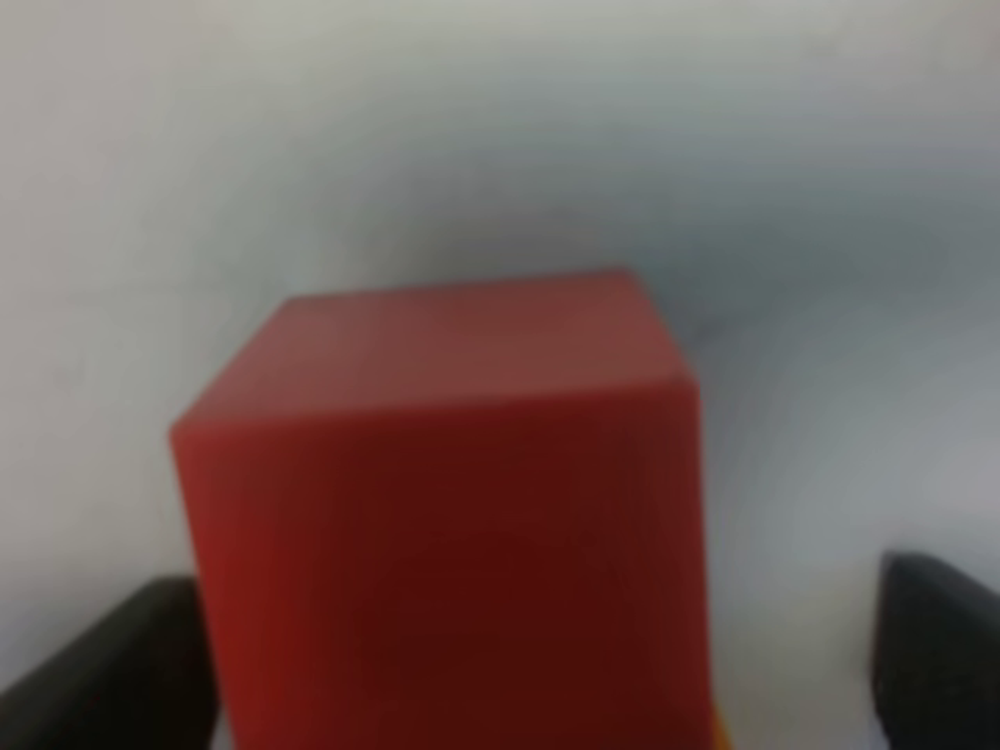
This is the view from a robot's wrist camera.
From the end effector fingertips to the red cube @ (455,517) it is 0.050 m.
